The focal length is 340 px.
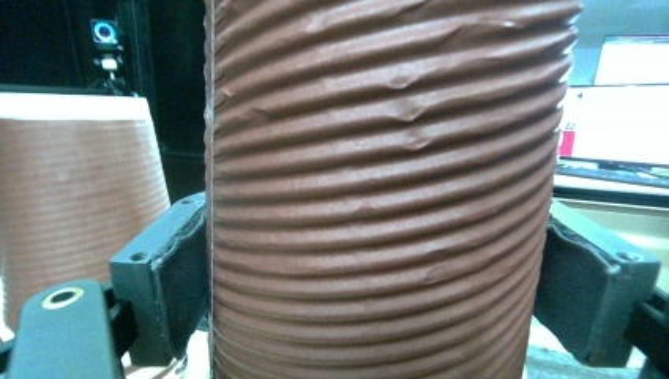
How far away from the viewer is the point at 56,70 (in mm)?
1075

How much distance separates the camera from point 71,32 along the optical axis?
112.7cm

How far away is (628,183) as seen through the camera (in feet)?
3.889

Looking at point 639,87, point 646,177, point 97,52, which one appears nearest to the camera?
point 97,52

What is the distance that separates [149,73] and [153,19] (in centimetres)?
18.4

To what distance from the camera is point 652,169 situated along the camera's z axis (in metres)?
1.546

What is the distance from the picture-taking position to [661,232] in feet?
4.405

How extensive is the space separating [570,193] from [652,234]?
2.066 feet

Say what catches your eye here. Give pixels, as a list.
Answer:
- cup (387,190)

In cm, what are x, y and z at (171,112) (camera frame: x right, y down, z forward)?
(-62.6, -29.3, 131.6)

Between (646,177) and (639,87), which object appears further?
(639,87)

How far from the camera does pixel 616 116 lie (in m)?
1.631

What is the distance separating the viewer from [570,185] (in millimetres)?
1094

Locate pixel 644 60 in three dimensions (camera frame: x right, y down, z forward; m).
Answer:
(1.414, -0.584, 1.552)

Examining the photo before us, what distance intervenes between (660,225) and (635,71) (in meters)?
0.730

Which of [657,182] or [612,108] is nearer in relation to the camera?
[657,182]

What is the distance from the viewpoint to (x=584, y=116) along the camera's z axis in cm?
171.1

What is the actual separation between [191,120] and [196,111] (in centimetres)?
4.2
